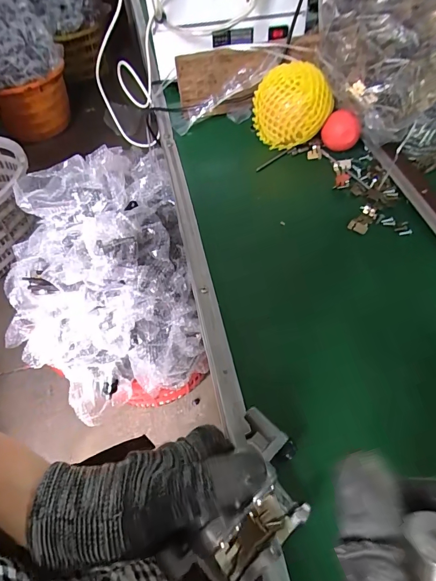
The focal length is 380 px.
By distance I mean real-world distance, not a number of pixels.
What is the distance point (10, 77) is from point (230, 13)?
156.5 centimetres

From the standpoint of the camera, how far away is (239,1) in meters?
0.535

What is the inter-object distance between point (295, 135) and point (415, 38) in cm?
16.7

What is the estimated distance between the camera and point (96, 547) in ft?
0.610

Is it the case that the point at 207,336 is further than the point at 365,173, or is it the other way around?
the point at 365,173

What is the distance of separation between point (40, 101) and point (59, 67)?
18.6 cm

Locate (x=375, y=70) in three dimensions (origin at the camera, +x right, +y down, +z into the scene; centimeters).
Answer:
(18.9, -26.5, 45.1)

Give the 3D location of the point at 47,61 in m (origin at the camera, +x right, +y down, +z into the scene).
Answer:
(-0.780, -1.047, 1.716)

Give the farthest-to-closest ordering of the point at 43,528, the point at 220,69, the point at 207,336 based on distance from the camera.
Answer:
the point at 220,69 → the point at 207,336 → the point at 43,528

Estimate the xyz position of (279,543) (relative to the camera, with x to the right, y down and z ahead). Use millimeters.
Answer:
(39, 161, 239)

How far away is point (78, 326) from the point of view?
709 millimetres

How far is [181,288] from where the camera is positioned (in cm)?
75.0

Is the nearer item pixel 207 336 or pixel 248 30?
pixel 207 336

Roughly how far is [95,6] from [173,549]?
2.733 meters

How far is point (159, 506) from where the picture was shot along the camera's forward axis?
19.1cm

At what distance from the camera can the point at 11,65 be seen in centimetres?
165.4

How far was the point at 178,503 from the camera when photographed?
0.636 ft

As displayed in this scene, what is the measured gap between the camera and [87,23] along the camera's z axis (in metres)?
2.137

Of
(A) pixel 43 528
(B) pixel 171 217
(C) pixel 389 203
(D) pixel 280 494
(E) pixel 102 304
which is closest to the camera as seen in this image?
(A) pixel 43 528

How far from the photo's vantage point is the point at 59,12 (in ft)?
6.530

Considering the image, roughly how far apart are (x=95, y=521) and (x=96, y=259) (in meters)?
0.516

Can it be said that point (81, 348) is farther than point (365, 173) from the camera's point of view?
Yes

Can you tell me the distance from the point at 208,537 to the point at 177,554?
0.95 inches
